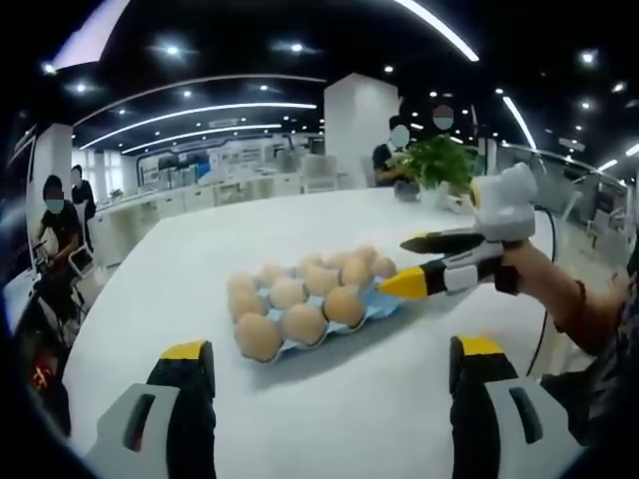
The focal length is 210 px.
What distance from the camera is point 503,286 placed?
16.9 cm

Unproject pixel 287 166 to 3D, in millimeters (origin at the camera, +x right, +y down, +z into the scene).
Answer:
(-679, -1274, 3341)

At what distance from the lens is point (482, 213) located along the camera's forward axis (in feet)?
0.571

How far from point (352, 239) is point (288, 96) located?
481.0 cm

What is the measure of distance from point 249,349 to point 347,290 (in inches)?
4.78

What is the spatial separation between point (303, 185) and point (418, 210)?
239.5cm

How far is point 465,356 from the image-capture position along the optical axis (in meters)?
0.071

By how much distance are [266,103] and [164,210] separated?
11.345 ft

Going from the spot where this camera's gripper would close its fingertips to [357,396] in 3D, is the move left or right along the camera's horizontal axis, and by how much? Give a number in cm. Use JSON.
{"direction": "right", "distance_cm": 3.0}

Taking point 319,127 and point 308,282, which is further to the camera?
point 319,127

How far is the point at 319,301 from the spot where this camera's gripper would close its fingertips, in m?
0.106

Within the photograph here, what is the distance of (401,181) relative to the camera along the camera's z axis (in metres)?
1.089

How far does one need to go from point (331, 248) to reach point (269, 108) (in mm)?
5543

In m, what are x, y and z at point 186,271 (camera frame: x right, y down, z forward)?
(-0.294, 0.061, 0.367)

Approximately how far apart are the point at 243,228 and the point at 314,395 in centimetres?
56.4

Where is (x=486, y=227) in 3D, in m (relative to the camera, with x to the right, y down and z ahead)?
(0.160, -0.016, 0.169)

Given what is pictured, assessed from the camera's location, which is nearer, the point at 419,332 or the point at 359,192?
the point at 419,332

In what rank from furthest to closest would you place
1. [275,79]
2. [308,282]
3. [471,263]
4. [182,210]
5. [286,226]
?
[275,79]
[182,210]
[286,226]
[308,282]
[471,263]

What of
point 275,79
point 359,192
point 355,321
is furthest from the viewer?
point 275,79

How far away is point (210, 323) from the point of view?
239 mm

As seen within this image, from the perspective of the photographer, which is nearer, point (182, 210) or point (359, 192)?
point (359, 192)

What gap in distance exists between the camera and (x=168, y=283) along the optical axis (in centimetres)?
32.0

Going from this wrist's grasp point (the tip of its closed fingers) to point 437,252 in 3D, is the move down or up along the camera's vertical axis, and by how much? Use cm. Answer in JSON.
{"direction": "up", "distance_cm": 3.7}

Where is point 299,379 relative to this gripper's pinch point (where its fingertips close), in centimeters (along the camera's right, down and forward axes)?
(-2.5, 8.3, 5.0)

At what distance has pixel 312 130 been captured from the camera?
5113 mm

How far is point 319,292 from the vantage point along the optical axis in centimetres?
24.4

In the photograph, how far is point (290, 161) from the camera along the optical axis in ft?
10.920
